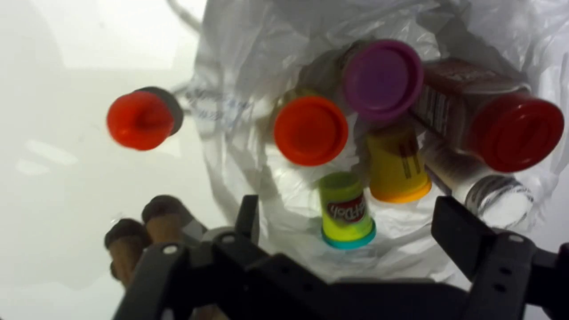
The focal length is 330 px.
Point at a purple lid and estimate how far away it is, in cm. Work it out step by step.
Position in the image: (382, 82)
Edges: (356, 53), (410, 106)
Size in the image = sqrt((410 - 356)**2 + (106 - 53)**2) = 76 px
Actual size ~ 4.7 cm
Distance = focal length * actual size / size in the image = 330 * 4.7 / 76 = 20.4 cm
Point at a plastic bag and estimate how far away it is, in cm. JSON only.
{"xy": [269, 38], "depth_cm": 22.3}
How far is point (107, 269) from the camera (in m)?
0.349
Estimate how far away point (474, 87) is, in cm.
19.9
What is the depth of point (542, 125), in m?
0.179
